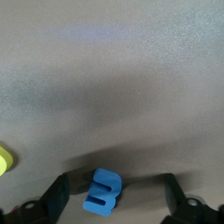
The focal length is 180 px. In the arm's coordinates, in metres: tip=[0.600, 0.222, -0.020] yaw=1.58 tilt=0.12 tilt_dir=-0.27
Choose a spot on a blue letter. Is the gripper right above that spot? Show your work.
Blue letter: pixel (102, 192)
Where the gripper would land: (116, 178)
Error right in the picture ≈ -0.010 m
Error up in the picture ≈ 0.002 m
Picture right, in the arm's axes = (cos(yaw), sin(yaw)) = (cos(1.58), sin(1.58)) = (-0.009, 1.000)
Picture up, in the arm's axes = (-sin(yaw), cos(yaw)) = (-1.000, -0.009)
Move = error right · picture right + error up · picture up = -0.010 · (-0.009, 1.000) + 0.002 · (-1.000, -0.009) = (-0.002, -0.010) m
New position = tip + move = (0.600, 0.222) + (-0.002, -0.010) = (0.598, 0.212) m
Distance to move = √((-0.002)² + (-0.010)²) = 0.010 m
Lined up (within 0.02 m)? 0.010 < 0.02, so yes
